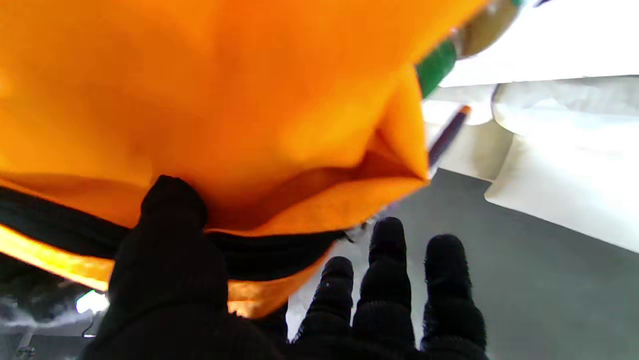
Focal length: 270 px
Where along the depth axis is point x=596, y=95, counting from the camera? 17.5 inches.
From where this photo was taken, how far away is point x=439, y=109? 25.9 inches.
In this image, is point x=525, y=301 over 10 inches away from the camera? (yes/no) Yes.
Tell me how far into the scene point x=630, y=123 sits, measured from the camera. 16.1 inches.
